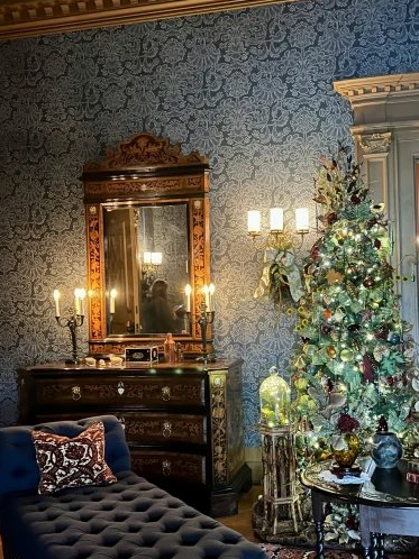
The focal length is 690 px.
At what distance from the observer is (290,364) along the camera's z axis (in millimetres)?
5442

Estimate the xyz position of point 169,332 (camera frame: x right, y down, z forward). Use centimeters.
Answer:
(-37, 49, 643)

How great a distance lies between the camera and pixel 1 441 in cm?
435

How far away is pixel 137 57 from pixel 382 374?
3921 millimetres

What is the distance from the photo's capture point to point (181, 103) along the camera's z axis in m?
6.56

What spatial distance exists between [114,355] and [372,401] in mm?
2717

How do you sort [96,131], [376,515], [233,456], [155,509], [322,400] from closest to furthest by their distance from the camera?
[376,515], [155,509], [322,400], [233,456], [96,131]

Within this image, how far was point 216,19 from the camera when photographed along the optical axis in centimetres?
648

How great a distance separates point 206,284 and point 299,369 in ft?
5.52

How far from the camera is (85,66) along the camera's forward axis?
684 centimetres

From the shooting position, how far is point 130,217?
6.60m

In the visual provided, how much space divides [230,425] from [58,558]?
8.88 ft

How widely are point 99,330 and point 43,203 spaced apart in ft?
4.56

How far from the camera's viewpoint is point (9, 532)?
3978mm

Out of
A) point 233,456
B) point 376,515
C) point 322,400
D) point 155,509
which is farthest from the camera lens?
point 233,456

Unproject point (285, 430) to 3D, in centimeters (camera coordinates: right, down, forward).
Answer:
(56, 110, 501)

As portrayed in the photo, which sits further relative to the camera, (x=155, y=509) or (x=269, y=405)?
(x=269, y=405)

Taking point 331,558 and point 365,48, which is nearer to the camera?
point 331,558

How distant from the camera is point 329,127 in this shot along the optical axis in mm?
6158

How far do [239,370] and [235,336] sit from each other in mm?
360

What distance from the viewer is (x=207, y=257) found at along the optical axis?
21.0ft

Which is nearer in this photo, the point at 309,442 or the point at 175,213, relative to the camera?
the point at 309,442

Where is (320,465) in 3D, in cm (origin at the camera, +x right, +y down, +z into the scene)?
(64, 107, 395)
